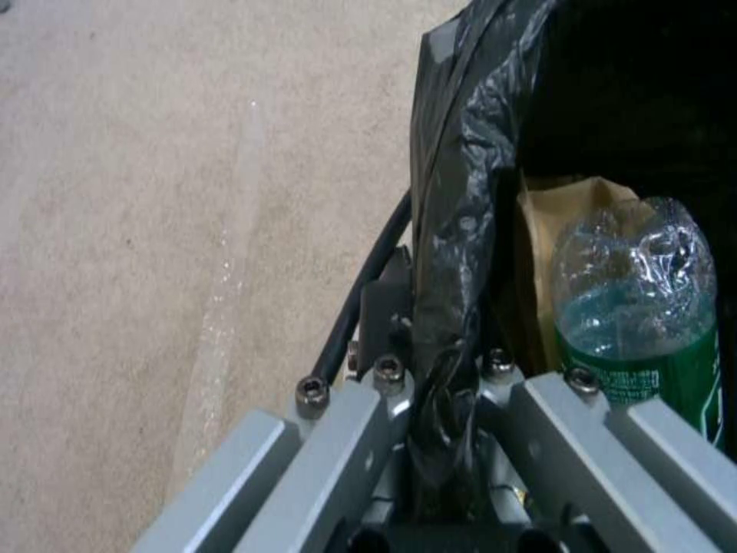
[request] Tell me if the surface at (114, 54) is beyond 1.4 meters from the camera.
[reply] no
